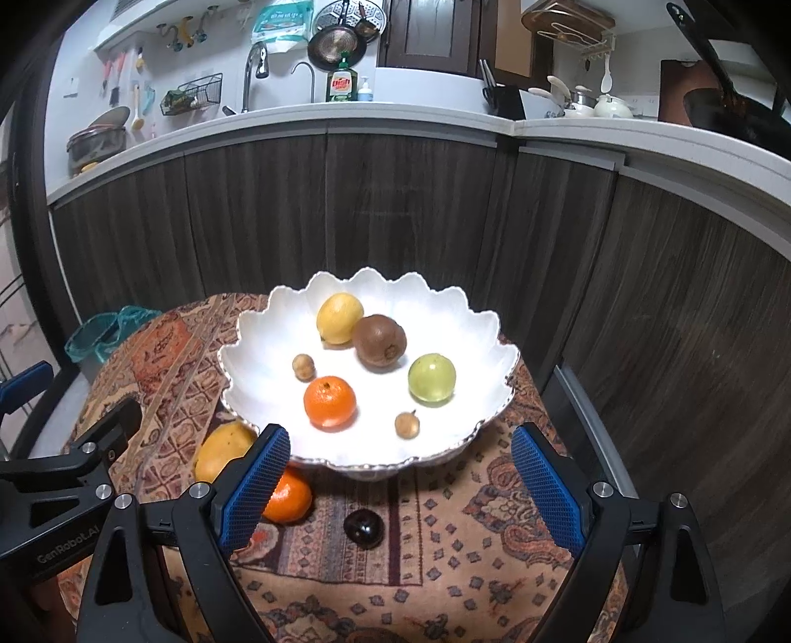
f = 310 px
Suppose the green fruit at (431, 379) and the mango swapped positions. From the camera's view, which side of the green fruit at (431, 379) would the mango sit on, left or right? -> right
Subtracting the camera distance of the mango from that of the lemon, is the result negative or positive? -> positive
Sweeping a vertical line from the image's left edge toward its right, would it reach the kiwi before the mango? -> no
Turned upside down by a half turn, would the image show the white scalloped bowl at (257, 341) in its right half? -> yes
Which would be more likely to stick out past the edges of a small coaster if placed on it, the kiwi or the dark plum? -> the kiwi
